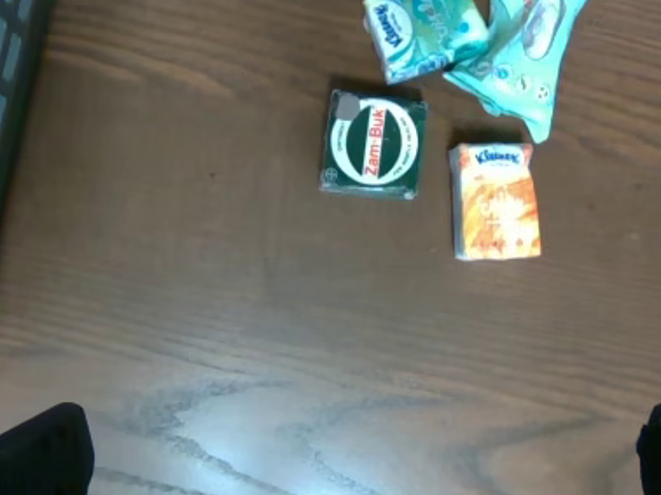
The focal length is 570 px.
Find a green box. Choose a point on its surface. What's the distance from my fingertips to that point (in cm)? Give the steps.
Where the fingertips would meet: at (356, 438), depth ~ 9.5 cm
Green box: at (378, 123), depth ~ 36.2 cm
Ahead = object depth - fingertip depth = 36.2 - 9.5 = 26.7 cm
Right of the fingertips ~ 1.2 cm
Down from the fingertips ~ -10.6 cm
Straight-line distance = sqrt(ahead**2 + right**2 + down**2) = sqrt(26.7**2 + 1.2**2 + (-10.6)**2) = 28.8 cm
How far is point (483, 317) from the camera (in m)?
0.385
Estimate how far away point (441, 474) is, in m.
0.375
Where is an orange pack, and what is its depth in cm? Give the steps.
Pixel: (494, 191)
Edges: (492, 143), (498, 257)
Apparent span = sqrt((498 - 492)**2 + (257 - 143)**2) = 114 px
Actual span ~ 7.2 cm
Depth = focal length * actual span / apparent span = 570 * 7.2 / 114 = 36.0 cm
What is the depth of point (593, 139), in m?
0.400
